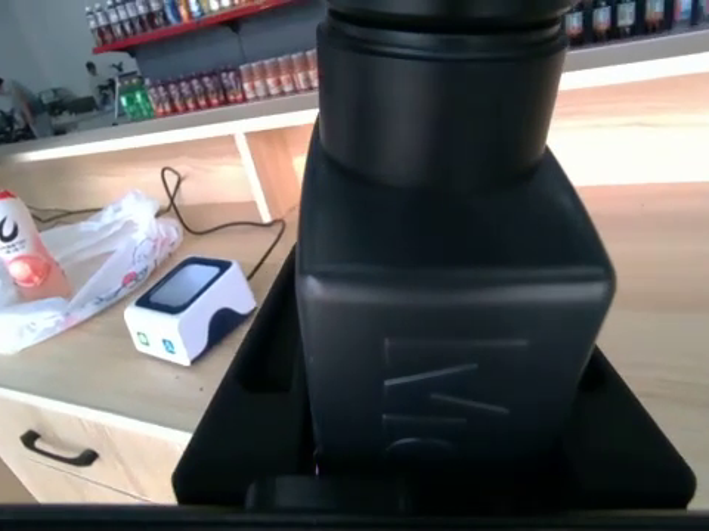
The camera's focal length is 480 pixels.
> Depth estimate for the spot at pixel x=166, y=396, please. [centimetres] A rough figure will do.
approximately 48cm
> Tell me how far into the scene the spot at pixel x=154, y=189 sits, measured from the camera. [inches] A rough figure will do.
approximately 41in
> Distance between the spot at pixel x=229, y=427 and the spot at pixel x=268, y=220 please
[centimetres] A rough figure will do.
approximately 75cm
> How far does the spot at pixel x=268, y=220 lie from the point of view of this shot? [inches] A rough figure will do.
approximately 32in
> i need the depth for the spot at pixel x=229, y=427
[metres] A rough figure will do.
approximately 0.07m
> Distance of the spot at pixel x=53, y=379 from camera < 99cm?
yes
